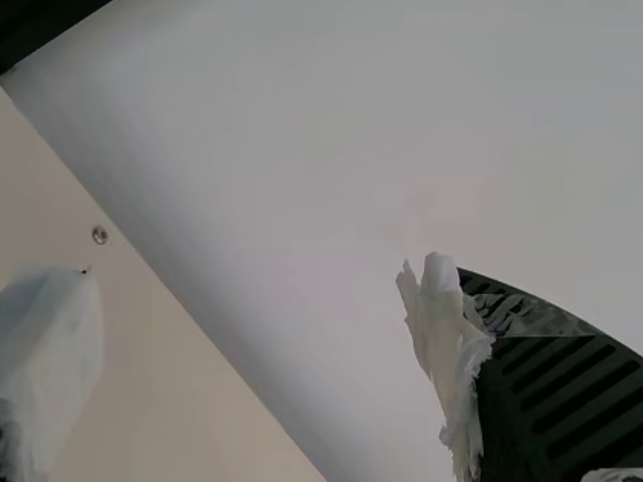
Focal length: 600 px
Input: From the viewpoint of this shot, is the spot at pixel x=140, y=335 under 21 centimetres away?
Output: No.
